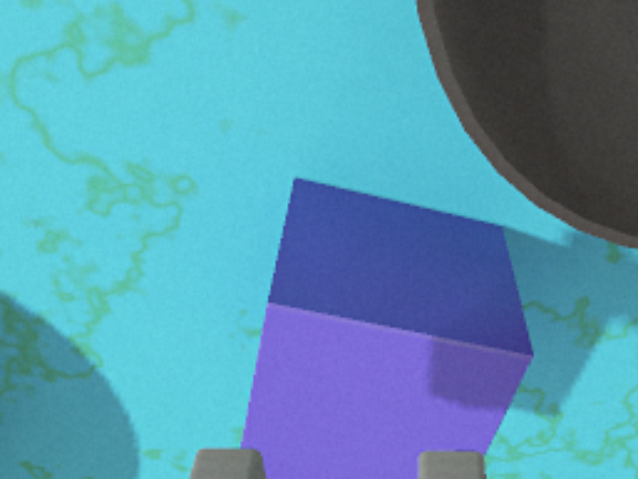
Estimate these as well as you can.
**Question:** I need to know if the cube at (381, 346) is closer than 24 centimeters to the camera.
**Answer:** yep

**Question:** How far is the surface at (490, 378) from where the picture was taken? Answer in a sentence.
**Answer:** In this image, the depth of the surface at (490, 378) is roughly 16.8 centimeters.

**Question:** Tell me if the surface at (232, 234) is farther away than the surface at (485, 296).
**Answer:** yep

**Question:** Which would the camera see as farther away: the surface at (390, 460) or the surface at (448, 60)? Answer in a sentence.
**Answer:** Comparing the surface at (390, 460) with the surface at (448, 60), the object at greater depth is the surface at (390, 460).

